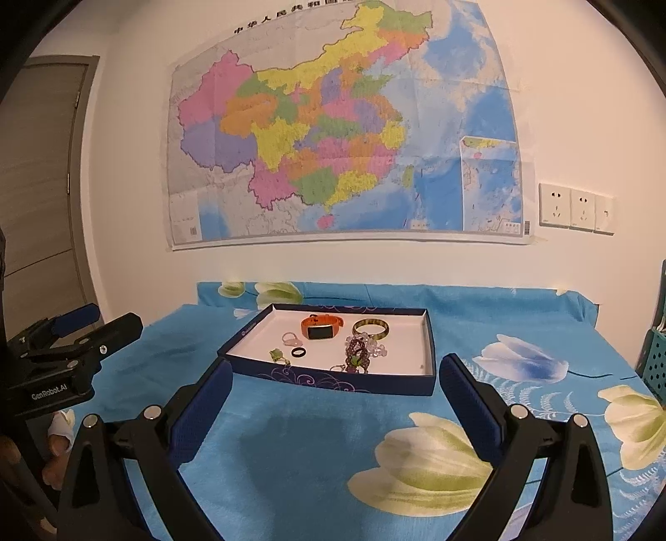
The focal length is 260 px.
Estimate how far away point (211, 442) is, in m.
0.214
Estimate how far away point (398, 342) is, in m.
0.387
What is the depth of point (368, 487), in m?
0.168
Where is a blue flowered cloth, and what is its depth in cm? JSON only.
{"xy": [290, 462], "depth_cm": 19.8}
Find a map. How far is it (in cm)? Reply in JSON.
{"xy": [371, 115], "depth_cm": 41.5}
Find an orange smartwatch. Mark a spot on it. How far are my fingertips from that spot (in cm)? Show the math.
Where the fingertips would meet: pixel (336, 358), depth ≈ 12.9 cm
Orange smartwatch: pixel (324, 326), depth ≈ 41.0 cm
Ahead = object depth − fingertip depth = 41.0 − 12.9 = 28.1 cm
Right of the fingertips ≈ -1.7 cm
Down from the fingertips ≈ 2.5 cm
Straight-line distance = √(ahead² + right² + down²) = √(28.1² + (-1.7)² + 2.5²) = 28.3 cm
